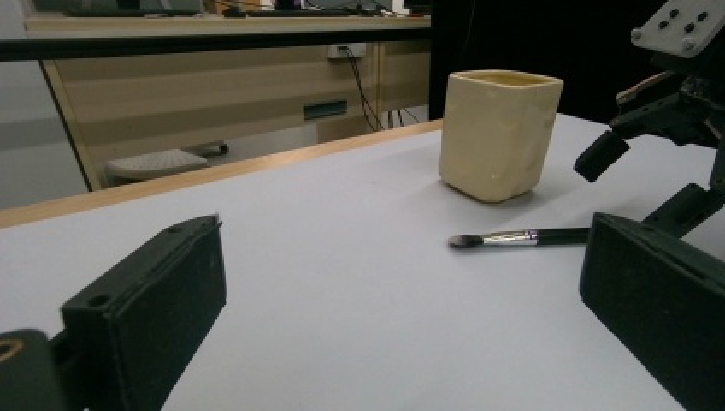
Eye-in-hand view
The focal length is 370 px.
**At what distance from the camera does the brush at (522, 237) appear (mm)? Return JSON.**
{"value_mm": 292}

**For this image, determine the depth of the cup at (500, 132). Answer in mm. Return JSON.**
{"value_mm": 318}

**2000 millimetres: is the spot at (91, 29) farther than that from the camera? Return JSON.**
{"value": false}

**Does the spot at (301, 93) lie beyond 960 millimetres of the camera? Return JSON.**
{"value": true}

